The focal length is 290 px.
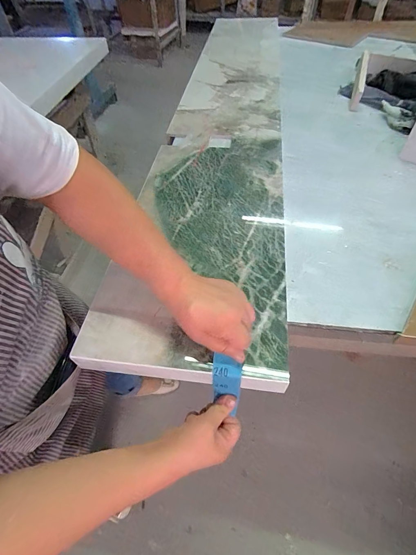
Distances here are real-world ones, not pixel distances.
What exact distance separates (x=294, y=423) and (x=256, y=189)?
3.029ft

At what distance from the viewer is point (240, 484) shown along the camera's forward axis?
1.01m

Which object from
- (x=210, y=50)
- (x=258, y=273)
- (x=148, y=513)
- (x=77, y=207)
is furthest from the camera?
(x=210, y=50)

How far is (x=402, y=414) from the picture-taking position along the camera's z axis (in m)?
1.09

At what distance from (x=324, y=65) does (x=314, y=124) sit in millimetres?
458

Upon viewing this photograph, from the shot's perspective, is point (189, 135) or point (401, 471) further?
point (401, 471)

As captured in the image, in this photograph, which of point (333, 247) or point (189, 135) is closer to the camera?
point (333, 247)

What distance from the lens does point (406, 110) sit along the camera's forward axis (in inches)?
28.82

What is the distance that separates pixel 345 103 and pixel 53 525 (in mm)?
1059

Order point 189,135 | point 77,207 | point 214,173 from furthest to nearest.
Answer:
1. point 189,135
2. point 214,173
3. point 77,207

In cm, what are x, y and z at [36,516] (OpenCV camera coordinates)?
(-16.5, 22.9, 27.9)

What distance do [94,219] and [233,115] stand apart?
1.977ft

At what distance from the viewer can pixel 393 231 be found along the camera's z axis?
519 millimetres

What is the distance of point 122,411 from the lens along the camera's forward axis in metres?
1.14

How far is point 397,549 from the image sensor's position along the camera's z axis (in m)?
0.87

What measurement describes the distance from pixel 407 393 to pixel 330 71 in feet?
3.99

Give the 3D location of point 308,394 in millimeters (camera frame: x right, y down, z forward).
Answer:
(399, 466, 1160)

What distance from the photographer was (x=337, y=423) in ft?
3.59

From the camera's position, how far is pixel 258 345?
0.39 meters

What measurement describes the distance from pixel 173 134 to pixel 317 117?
0.40m

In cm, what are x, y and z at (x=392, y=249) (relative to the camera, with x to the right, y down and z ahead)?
(31.3, -4.8, 49.3)

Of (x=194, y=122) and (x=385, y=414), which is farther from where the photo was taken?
(x=385, y=414)

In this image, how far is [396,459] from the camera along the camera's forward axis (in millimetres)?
1003
